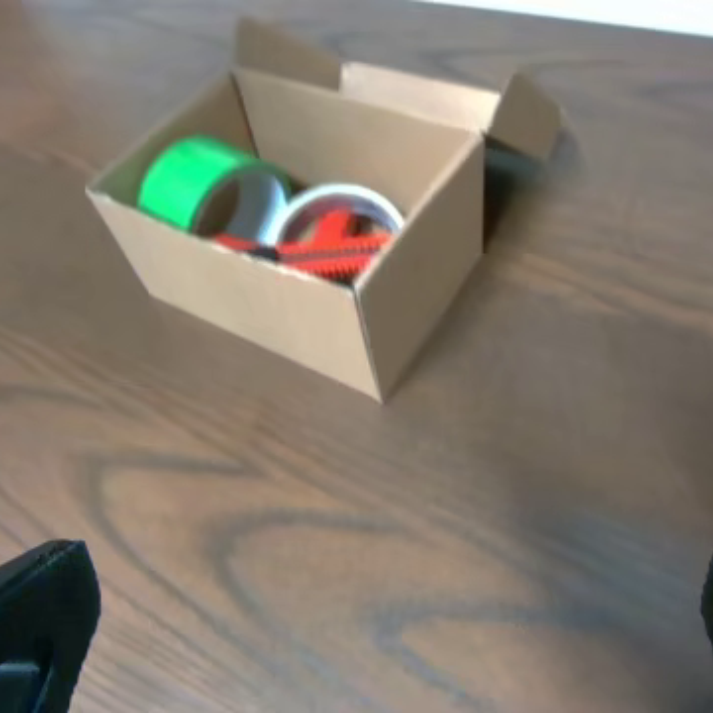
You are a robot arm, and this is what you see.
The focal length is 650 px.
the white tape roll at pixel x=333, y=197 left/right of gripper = left
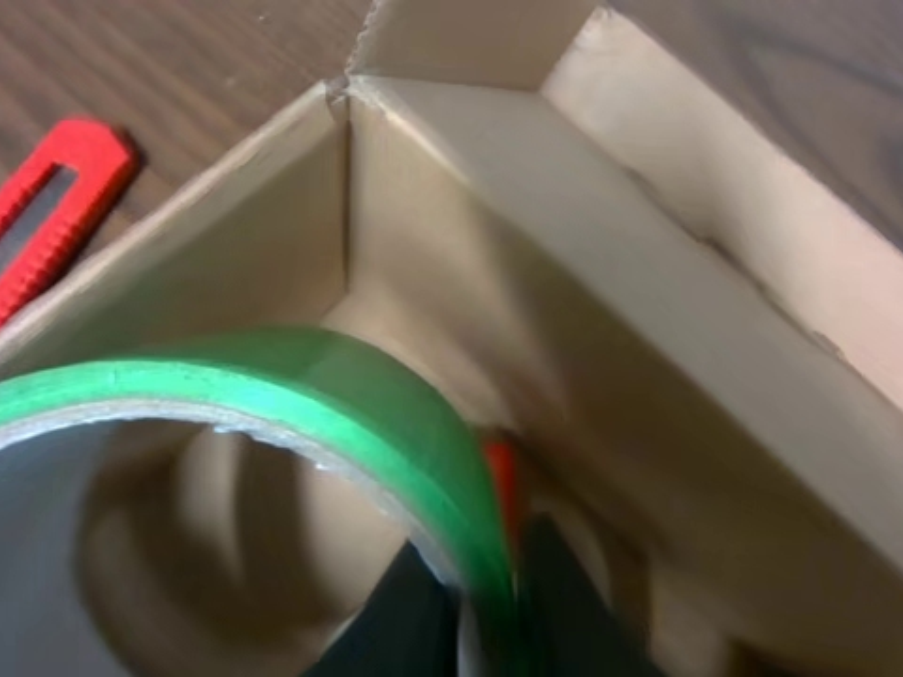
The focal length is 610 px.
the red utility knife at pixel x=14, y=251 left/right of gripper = left
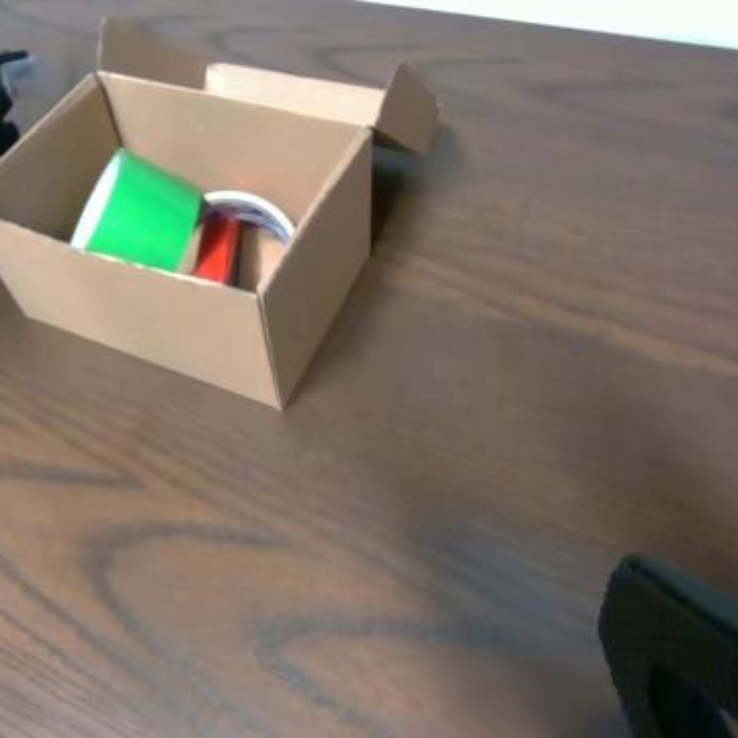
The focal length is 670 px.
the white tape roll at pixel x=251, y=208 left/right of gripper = left
